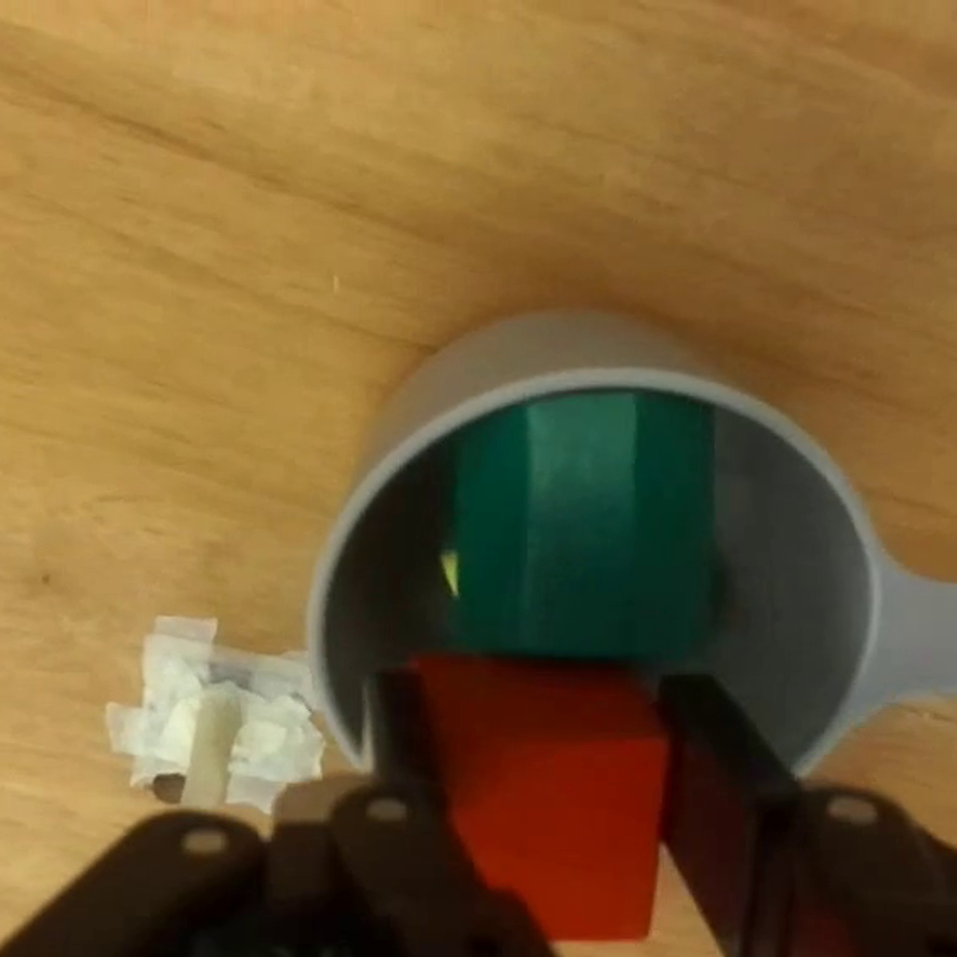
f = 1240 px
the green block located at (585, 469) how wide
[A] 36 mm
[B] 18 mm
A
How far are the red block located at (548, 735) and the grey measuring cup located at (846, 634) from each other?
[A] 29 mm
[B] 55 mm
B
